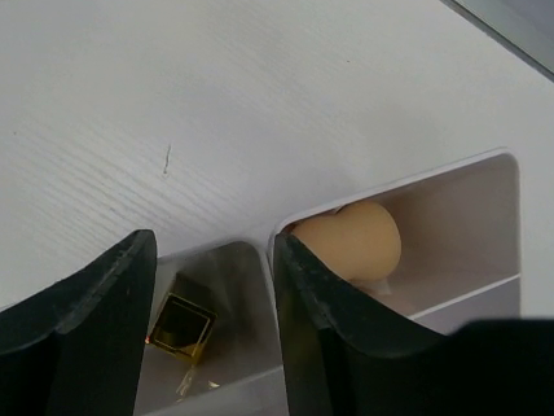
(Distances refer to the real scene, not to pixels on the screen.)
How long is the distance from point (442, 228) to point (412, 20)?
163 mm

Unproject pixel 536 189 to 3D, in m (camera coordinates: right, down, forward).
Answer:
(0.166, -0.012, 0.338)

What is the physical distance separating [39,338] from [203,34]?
10.23 inches

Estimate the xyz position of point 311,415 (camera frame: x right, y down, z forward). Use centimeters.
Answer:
(0.6, 3.9, 9.8)

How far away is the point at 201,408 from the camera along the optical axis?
0.276m

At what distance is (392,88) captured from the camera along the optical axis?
0.323 metres

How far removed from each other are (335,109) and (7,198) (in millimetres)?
198

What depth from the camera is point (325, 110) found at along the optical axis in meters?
0.312

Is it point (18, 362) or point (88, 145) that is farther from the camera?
point (88, 145)

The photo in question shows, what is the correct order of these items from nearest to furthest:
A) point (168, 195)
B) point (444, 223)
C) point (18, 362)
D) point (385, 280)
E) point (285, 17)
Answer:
point (18, 362)
point (444, 223)
point (385, 280)
point (168, 195)
point (285, 17)

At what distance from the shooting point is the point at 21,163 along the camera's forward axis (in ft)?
0.880

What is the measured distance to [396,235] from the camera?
24.0cm

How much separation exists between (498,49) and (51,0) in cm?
28.7

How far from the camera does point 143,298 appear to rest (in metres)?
0.141

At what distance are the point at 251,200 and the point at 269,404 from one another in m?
0.114

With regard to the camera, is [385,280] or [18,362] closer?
[18,362]

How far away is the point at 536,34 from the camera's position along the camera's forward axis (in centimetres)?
35.8

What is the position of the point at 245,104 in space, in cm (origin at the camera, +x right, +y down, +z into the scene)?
(-1.9, -6.2, 30.1)

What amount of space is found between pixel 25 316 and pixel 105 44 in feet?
0.789

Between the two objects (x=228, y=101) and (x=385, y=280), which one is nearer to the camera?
(x=385, y=280)

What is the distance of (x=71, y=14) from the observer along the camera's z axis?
0.282m

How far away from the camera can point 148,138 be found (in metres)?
0.286

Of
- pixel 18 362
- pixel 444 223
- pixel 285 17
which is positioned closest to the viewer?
pixel 18 362
